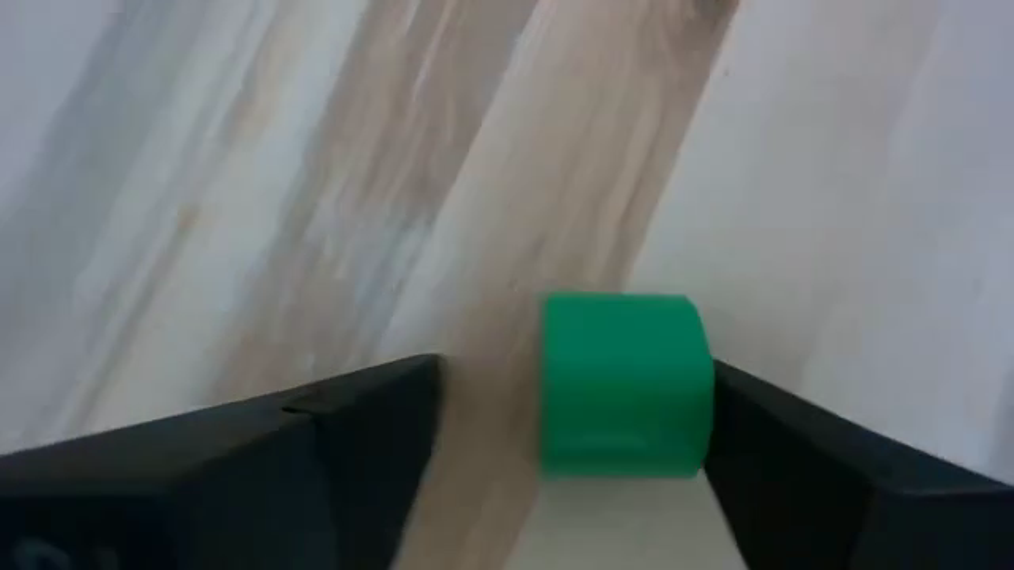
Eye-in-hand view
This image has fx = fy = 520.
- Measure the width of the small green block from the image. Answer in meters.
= 0.031
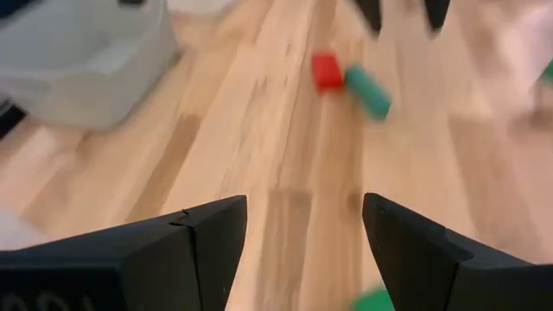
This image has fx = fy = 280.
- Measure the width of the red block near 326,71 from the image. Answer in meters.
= 0.035
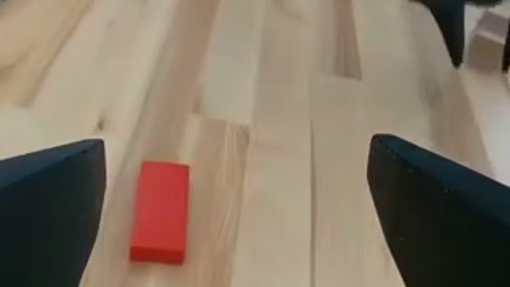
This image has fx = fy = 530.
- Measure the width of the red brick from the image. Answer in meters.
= 0.031
